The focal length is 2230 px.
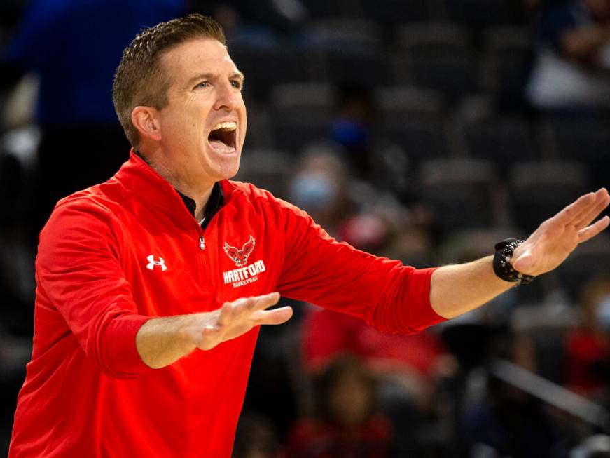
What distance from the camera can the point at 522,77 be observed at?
1895 cm

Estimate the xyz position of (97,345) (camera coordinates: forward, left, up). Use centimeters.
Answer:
(453, 42, -24)

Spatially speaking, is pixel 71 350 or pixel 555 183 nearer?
pixel 71 350

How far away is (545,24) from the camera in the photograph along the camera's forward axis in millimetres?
19048

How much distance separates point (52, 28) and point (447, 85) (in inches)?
439

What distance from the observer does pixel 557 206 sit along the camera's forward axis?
1689 cm

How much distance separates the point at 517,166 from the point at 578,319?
11.5 feet

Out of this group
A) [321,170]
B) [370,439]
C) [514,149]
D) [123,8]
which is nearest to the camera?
[123,8]

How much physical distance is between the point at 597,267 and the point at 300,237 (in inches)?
402

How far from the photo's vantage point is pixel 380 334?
12664 mm

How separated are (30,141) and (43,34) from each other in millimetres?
2812

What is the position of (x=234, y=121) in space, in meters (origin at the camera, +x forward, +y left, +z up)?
(5.44, 0.17, 0.26)

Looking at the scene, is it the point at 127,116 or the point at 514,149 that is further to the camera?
the point at 514,149

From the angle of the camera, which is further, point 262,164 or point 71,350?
point 262,164

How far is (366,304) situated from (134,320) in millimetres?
1514

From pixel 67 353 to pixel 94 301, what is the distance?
0.51m

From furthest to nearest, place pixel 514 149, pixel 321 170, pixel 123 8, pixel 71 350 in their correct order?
pixel 514 149 > pixel 321 170 > pixel 123 8 > pixel 71 350

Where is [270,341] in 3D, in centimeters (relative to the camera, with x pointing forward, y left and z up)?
(1263, 19, -64)

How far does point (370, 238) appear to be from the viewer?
536 inches

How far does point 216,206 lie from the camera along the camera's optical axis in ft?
18.6

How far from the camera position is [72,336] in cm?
512

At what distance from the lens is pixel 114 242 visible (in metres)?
5.05

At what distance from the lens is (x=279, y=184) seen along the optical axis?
15.1 m
